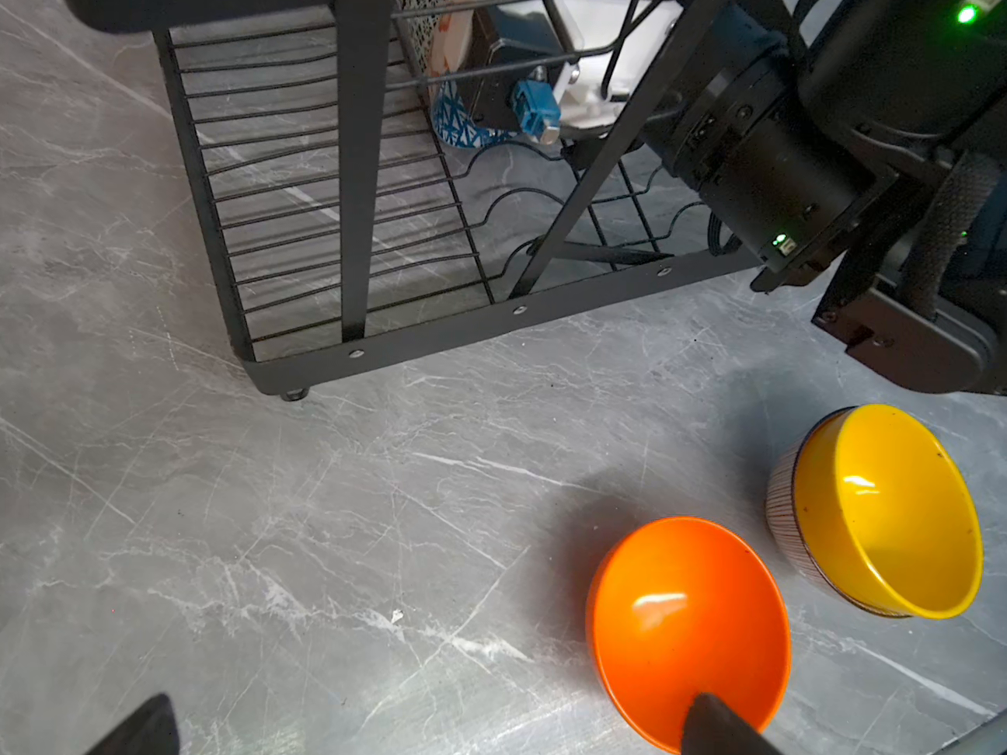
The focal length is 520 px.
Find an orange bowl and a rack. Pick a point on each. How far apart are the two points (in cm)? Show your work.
Orange bowl: pixel (688, 620), depth: about 31.0 cm
Rack: pixel (392, 248), depth: about 34.7 cm
Gap across the image: about 28.3 cm
Depth gap = 34.7 - 31.0 = 3.7 cm
Distance = sqrt(gap across the image^2 + depth gap^2) = sqrt(28.3^2 + 3.7^2) = 28.5 cm
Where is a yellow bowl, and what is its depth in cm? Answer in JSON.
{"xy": [884, 509], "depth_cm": 32.6}
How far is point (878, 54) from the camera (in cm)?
16.8
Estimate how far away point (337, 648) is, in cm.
29.5
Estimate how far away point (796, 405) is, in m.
0.379
